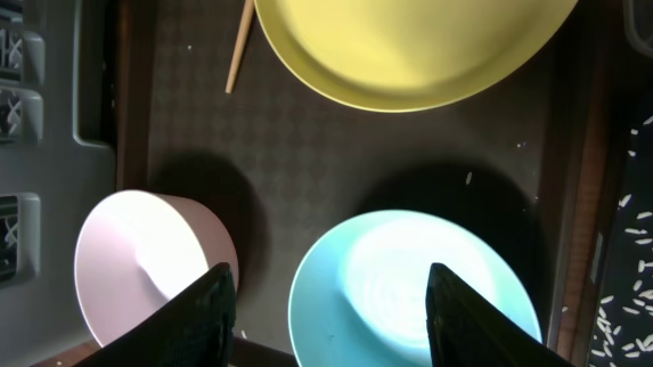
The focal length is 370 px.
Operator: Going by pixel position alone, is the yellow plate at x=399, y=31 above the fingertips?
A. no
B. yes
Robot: B. yes
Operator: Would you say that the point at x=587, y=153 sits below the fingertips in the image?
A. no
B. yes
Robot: A. no
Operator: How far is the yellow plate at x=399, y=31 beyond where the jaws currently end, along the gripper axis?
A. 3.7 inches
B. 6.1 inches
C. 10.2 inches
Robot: B. 6.1 inches
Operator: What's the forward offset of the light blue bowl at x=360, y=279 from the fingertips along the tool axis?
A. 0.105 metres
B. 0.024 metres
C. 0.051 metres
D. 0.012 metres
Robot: A. 0.105 metres
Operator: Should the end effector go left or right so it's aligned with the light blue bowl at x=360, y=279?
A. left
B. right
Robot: B. right
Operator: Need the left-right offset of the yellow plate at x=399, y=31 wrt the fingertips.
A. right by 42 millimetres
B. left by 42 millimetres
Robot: A. right by 42 millimetres
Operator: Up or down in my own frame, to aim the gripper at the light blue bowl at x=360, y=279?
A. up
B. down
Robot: B. down
